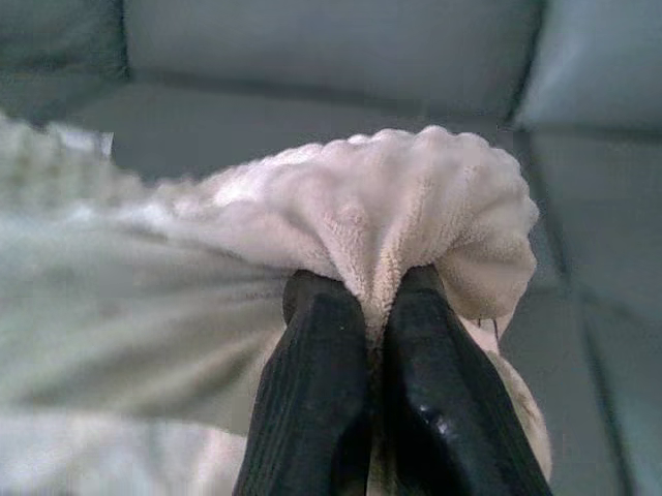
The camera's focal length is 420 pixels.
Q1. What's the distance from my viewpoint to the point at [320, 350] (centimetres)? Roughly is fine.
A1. 6 centimetres

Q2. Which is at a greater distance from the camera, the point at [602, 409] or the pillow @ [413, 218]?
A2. the point at [602, 409]

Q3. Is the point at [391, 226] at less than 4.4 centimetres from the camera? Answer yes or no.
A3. no

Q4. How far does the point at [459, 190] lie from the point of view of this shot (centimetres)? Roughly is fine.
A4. 10 centimetres

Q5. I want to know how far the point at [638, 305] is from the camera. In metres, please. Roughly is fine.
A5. 0.30 metres

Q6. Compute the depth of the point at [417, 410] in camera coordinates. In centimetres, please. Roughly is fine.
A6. 6 centimetres

